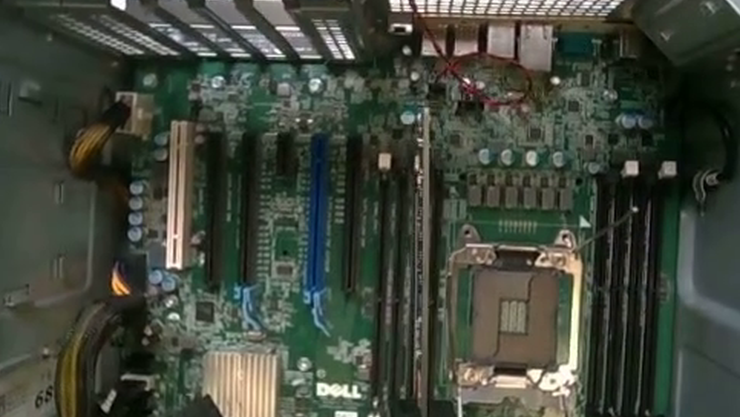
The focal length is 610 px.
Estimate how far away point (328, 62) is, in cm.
35.5
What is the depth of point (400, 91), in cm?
35.4
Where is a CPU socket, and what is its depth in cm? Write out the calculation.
Location: (514, 293)
Opposite edges: (512, 395), (515, 245)
Size in pixels = sqrt((515 - 512)**2 + (395 - 245)**2) = 150 px
Actual size ~ 8.6 cm
Distance = focal length * actual size / size in pixels = 610 * 8.6 / 150 = 35.0 cm
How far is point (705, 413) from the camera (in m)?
0.31
